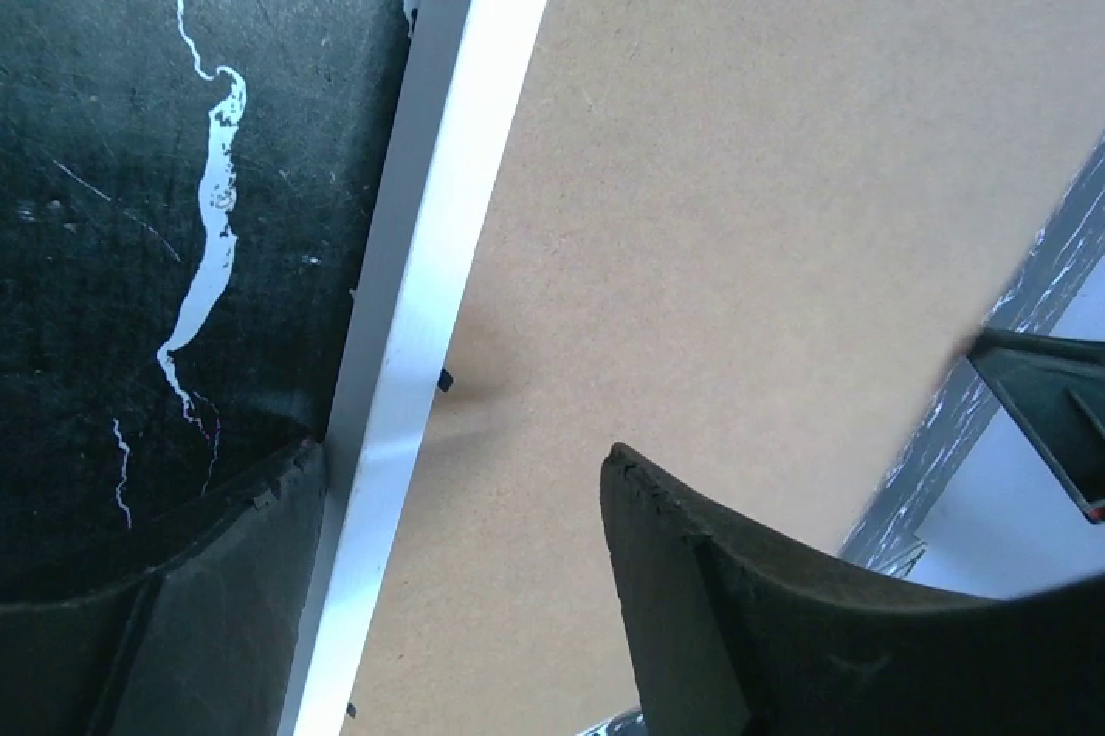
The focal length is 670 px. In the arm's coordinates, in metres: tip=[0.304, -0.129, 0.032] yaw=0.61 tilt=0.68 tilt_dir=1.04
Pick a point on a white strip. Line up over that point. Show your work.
White strip: at (475, 34)
Spot straight below the gripper: (439, 431)
Error right in the picture ≈ 0.008 m
Error up in the picture ≈ 0.083 m
Picture right, in the arm's axes = (cos(yaw), sin(yaw)) = (cos(0.61), sin(0.61)) = (0.820, 0.573)
Picture up, in the arm's axes = (-sin(yaw), cos(yaw)) = (-0.573, 0.820)
Move = error right × picture right + error up × picture up = 0.008 × (0.820, 0.573) + 0.083 × (-0.573, 0.820) = (-0.041, 0.073) m
Target = tip + move = (0.304, -0.129) + (-0.041, 0.073) = (0.263, -0.056) m
Distance to move = √((-0.041)² + 0.073²) = 0.084 m
Lined up before moving (within 0.02 m)? 0.084 ≥ 0.02, so no
